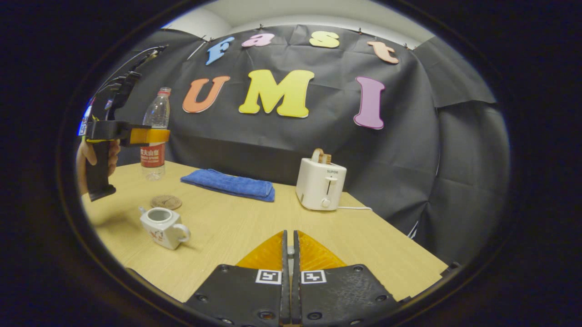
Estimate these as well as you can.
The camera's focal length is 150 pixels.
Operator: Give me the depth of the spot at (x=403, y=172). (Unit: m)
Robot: 0.572 metres
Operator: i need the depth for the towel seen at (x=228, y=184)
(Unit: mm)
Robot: 500 millimetres
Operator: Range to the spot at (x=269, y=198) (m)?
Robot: 0.491 metres
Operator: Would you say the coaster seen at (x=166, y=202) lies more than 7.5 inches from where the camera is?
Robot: yes
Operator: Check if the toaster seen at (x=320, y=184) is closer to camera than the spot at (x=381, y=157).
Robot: yes
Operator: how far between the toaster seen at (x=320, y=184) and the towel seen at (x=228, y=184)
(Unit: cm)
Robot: 31.2 centimetres
